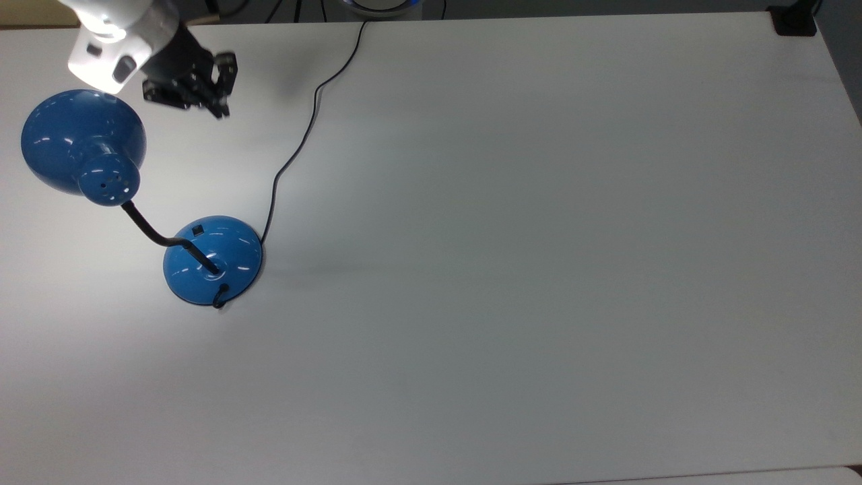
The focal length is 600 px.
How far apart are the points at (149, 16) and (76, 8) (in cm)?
6.5
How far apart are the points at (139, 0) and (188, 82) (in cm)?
15.6
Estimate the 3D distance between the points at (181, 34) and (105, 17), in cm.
9.3
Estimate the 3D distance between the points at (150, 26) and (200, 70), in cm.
11.4
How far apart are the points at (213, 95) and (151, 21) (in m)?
0.17
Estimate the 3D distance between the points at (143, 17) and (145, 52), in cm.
4.1
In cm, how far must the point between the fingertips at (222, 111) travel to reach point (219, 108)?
2.5
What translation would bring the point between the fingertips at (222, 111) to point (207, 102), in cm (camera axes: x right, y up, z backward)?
-0.7, 0.4, 3.6
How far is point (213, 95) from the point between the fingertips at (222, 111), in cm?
5.4
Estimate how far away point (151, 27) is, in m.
0.63
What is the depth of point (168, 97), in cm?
77.2
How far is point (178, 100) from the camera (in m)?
0.78
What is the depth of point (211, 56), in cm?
74.2
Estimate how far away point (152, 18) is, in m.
0.62
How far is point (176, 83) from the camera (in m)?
0.74
